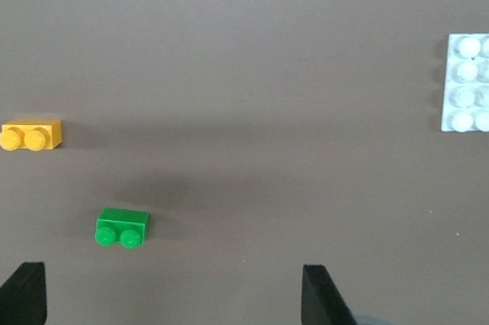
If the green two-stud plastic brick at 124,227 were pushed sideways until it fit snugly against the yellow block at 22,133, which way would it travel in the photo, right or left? Left.
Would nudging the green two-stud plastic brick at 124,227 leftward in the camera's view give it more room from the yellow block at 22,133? No.
